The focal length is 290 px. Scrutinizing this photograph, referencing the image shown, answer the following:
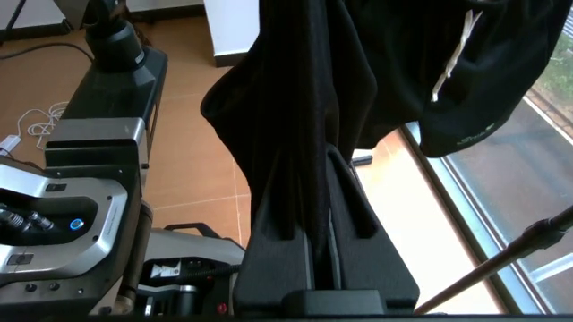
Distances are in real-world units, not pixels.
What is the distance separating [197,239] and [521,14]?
39.60 inches

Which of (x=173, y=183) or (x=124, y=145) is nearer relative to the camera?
(x=124, y=145)

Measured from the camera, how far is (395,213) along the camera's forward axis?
1.253m

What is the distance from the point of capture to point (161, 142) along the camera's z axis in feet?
5.150

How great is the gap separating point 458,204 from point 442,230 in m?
0.144

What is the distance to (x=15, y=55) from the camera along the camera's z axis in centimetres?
211.7

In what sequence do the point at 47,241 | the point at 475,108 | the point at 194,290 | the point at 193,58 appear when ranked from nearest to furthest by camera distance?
the point at 47,241 → the point at 475,108 → the point at 194,290 → the point at 193,58

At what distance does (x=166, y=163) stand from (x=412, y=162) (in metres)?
1.230

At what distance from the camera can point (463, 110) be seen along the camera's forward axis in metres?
0.603

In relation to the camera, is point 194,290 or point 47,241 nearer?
point 47,241

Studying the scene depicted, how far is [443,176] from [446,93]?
0.871 metres

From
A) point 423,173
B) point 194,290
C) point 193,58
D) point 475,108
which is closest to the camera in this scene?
point 475,108

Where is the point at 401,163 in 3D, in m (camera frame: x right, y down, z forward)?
(0.567, 0.013, 1.416)

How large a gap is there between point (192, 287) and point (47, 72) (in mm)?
1997

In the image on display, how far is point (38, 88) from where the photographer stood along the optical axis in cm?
186.5

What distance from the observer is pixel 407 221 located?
1.226 m

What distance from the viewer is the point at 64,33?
2264 mm

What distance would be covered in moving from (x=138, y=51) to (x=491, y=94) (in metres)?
0.695

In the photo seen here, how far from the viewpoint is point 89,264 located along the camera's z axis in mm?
359

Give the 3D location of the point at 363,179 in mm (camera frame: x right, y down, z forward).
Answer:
(370, 88, 1368)

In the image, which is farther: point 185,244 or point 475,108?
point 185,244

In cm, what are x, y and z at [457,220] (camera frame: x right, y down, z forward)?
(73.0, 25.4, 122.1)

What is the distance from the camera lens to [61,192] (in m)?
0.406
